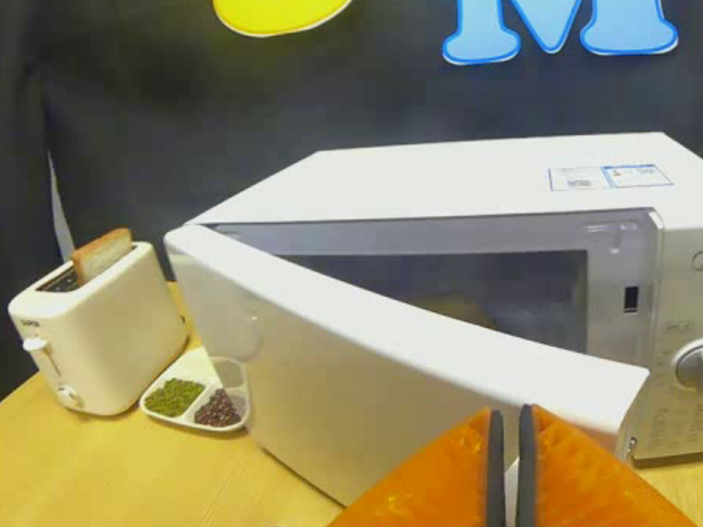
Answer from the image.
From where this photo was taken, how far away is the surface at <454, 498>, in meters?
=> 0.102 meters
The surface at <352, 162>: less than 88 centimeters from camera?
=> yes
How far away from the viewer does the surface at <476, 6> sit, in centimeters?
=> 62.9 centimeters
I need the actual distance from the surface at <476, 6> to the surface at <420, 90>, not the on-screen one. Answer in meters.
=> 0.167 meters
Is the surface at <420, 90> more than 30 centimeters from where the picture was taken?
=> yes
